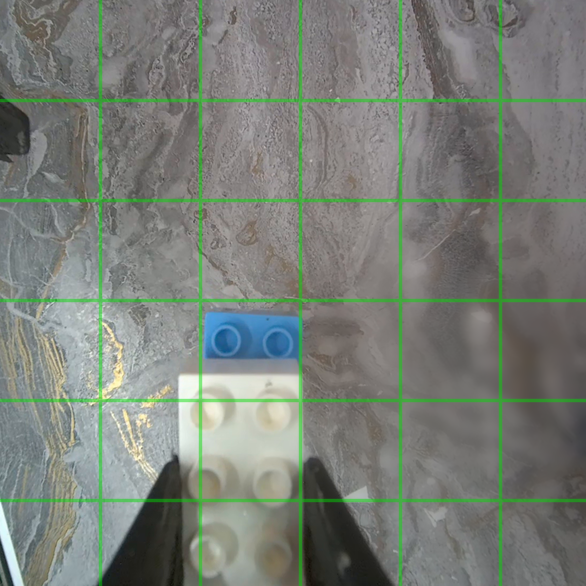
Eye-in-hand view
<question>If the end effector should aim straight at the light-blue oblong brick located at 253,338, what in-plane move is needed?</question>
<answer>Right: 0.2 cm; up: 2.3 cm.</answer>
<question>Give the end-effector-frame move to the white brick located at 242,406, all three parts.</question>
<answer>Left: 0.1 cm; up: 1.9 cm; forward: 0.6 cm.</answer>
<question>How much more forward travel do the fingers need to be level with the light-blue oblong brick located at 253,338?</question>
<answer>2.9 cm.</answer>
